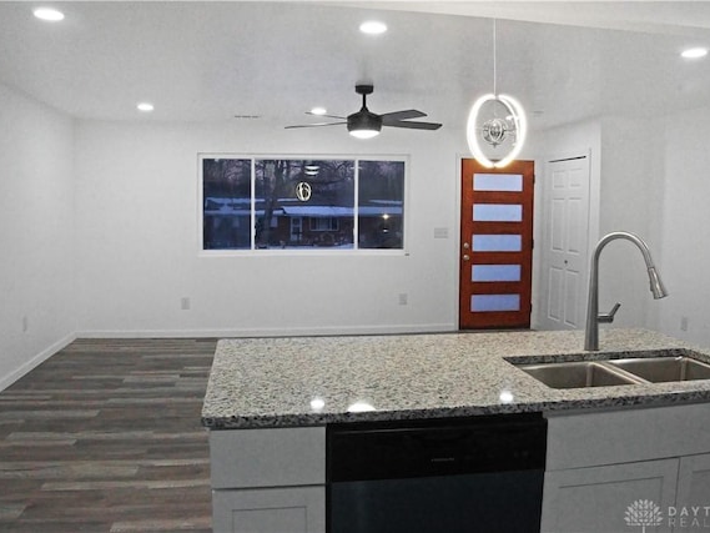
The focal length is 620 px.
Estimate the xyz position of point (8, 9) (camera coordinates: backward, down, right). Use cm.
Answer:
(-289, -118, -160)

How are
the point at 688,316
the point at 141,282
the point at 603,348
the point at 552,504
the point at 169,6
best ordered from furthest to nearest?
the point at 141,282 → the point at 688,316 → the point at 169,6 → the point at 603,348 → the point at 552,504

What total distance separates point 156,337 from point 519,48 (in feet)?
15.5

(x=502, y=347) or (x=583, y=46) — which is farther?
(x=583, y=46)

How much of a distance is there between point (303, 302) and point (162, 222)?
5.56ft

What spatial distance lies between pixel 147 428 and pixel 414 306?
3654 millimetres

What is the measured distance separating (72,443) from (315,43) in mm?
2669

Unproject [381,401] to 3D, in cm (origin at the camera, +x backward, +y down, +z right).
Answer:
(-170, 37, 7)

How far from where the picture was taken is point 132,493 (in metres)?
3.02

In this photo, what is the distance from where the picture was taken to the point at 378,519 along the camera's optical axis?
1.67 metres

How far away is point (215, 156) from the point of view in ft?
21.6

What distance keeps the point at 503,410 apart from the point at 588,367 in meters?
0.74

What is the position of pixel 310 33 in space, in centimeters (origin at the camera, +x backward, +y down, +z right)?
(-320, -120, -23)

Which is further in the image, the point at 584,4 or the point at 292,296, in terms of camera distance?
the point at 292,296

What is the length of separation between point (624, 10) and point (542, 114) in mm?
3113

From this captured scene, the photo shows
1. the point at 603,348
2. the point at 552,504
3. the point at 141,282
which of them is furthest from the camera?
the point at 141,282

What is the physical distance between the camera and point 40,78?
14.5 ft

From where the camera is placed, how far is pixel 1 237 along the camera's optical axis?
460 cm

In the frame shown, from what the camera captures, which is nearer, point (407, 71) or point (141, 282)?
point (407, 71)

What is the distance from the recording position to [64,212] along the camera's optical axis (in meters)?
6.04

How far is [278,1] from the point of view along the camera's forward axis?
8.73 feet

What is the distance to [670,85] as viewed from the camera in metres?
4.42

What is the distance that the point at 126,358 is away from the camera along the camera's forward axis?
568cm
